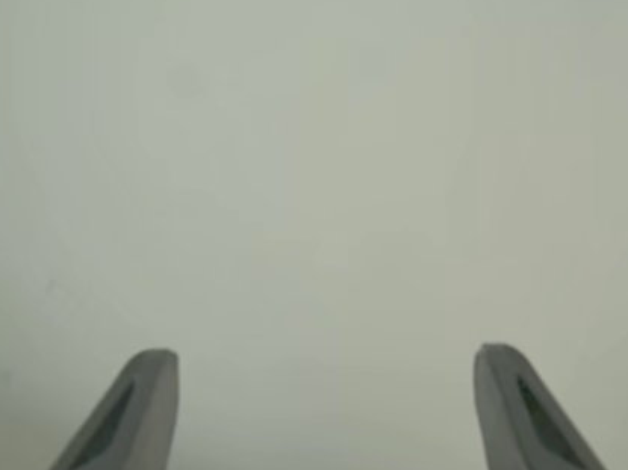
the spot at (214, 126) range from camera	482 mm
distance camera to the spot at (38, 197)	517 mm
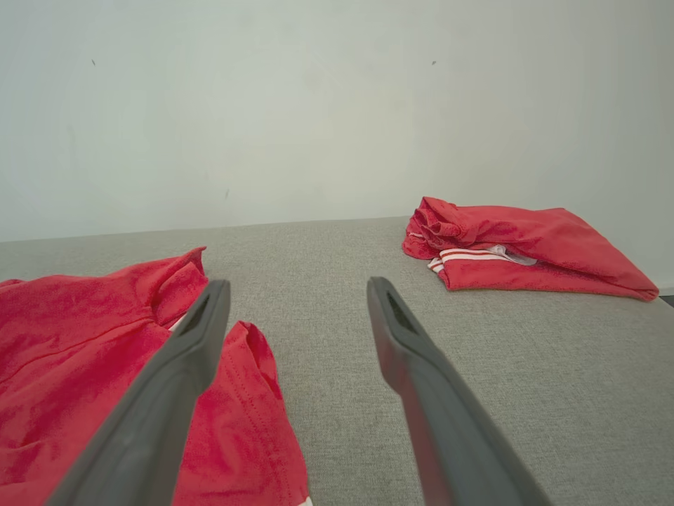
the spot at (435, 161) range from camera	667 mm
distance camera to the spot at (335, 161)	656 mm
